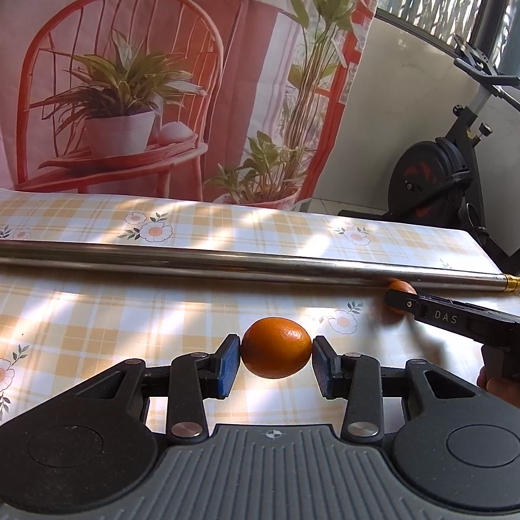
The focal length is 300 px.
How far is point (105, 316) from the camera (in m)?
0.227
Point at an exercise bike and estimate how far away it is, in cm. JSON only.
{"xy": [434, 187], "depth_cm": 104.7}
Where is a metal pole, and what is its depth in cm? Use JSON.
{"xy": [27, 253], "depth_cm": 22.5}
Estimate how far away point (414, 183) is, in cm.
117.4
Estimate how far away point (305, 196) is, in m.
1.050
